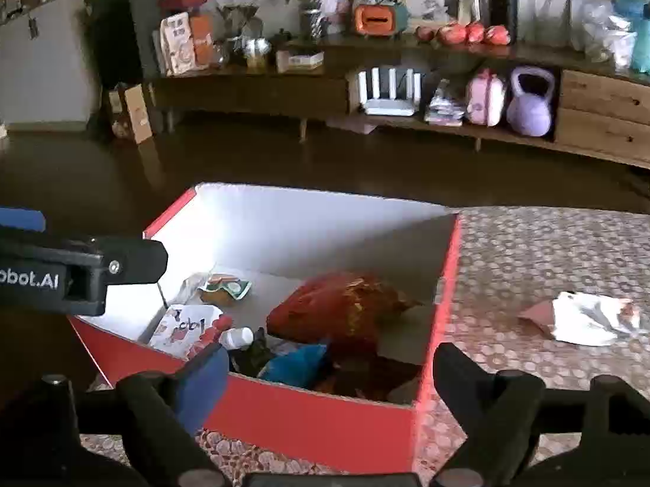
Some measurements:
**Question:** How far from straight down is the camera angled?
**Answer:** 54 degrees

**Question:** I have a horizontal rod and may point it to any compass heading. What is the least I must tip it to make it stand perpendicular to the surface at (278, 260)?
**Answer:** 6 degrees

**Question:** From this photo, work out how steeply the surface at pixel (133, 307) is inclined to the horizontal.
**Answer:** 90 degrees

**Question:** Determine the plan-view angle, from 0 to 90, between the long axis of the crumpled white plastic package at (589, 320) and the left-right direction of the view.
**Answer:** 11 degrees

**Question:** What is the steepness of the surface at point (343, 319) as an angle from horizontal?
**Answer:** 38 degrees

